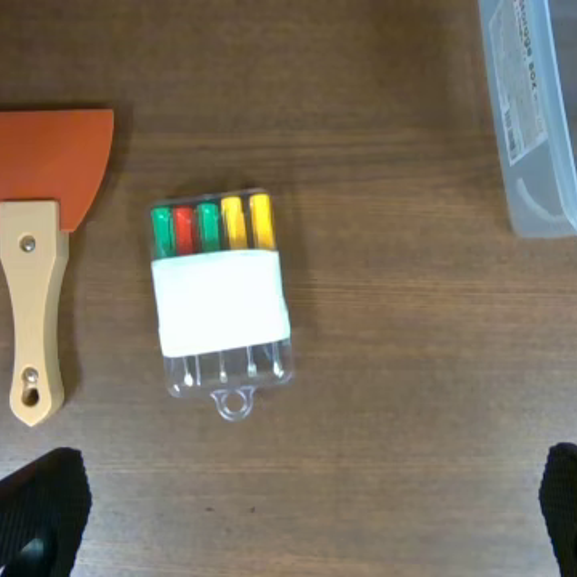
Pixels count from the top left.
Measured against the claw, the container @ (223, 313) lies left.
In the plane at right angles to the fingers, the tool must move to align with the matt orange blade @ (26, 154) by 17 centimeters to the left and 1 centimeter up.
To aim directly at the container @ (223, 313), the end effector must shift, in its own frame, down.
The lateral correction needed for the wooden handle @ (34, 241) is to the left.
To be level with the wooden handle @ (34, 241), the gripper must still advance 21 centimeters.
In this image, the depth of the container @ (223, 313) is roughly 28 centimeters.
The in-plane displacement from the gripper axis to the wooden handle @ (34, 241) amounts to 16 centimeters to the left and 3 centimeters down.
